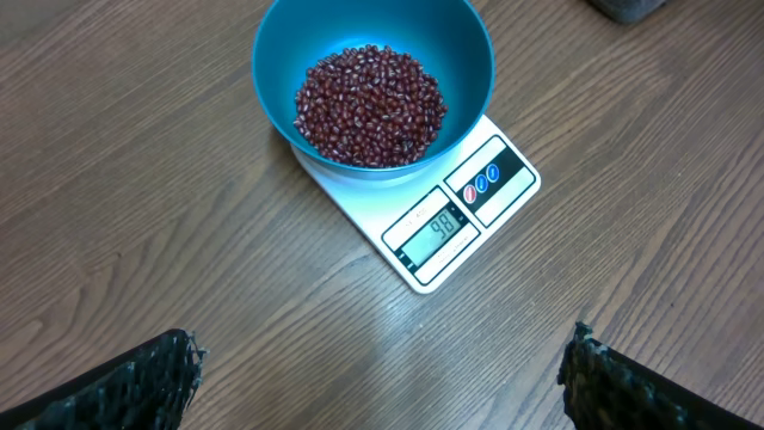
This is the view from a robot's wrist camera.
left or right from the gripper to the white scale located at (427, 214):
right
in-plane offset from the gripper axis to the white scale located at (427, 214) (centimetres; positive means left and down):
(-3.7, 6.9)
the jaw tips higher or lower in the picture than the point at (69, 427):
higher
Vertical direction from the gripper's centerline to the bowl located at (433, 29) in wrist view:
up
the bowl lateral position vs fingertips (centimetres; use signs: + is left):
-4.1
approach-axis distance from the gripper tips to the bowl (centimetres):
27.9
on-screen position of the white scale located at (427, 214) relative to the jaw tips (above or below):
above
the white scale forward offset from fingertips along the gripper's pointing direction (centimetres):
22.2
